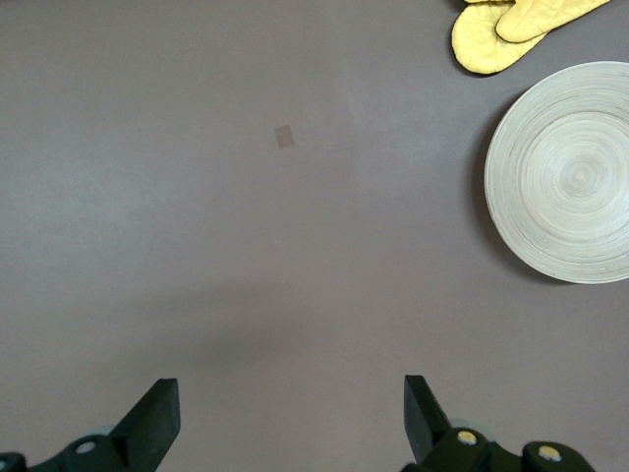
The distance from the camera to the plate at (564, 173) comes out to 54 centimetres.
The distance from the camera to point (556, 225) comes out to 54 centimetres.
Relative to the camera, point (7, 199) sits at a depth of 59 centimetres.
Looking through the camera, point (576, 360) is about 58 centimetres away.
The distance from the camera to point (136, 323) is 60 centimetres.
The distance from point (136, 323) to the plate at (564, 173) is 68 centimetres.
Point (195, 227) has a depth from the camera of 58 centimetres.
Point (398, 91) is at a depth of 55 centimetres.
